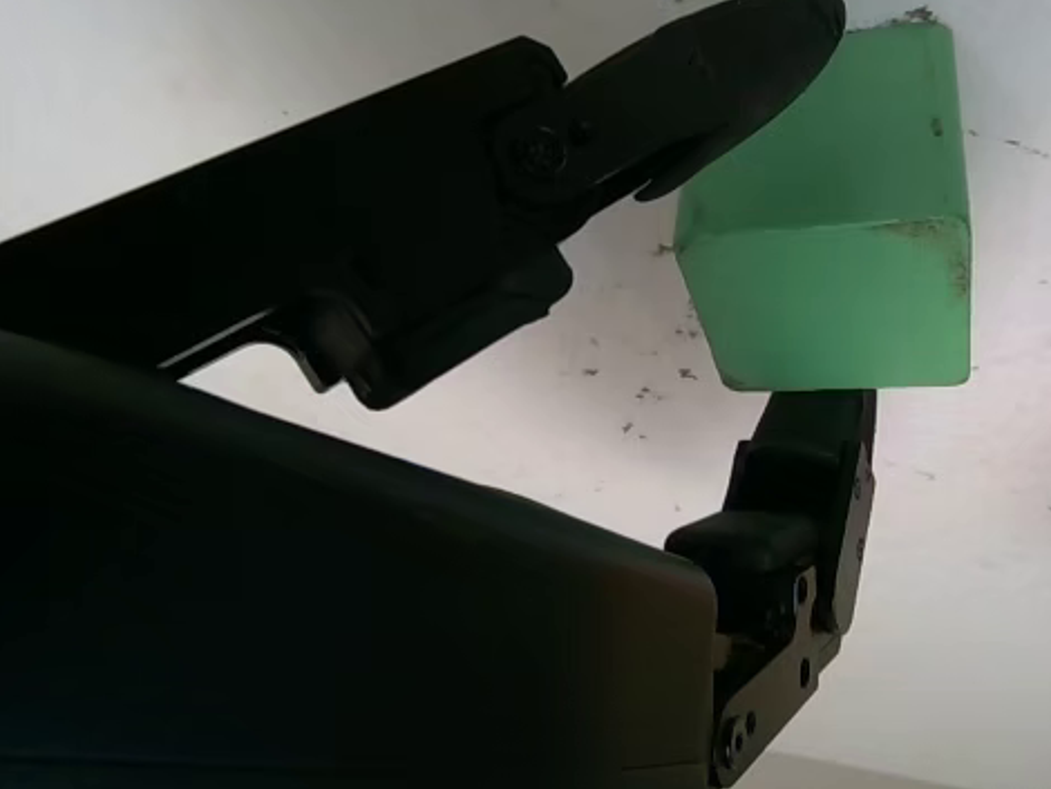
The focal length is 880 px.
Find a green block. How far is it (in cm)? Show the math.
Pixel: (824, 238)
Endpoints: (679, 213), (967, 202)
Apparent size = √((967 - 679)² + (213 - 202)²) = 288 px
True size ≈ 4.6 cm
Distance from the camera = focal length × true size / apparent size = 880 × 4.6 / 288 = 14.1 cm
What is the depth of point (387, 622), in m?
0.063
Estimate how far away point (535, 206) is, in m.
0.088
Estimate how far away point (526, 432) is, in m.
0.311
